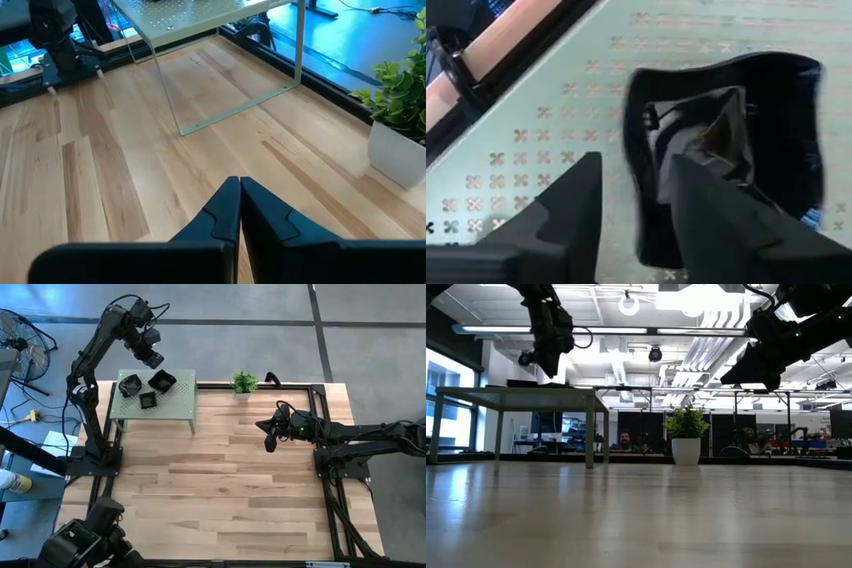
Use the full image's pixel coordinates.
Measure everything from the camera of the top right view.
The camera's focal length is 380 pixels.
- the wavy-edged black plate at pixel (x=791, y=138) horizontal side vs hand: Right.
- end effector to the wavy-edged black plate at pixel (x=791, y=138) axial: 5 centimeters.
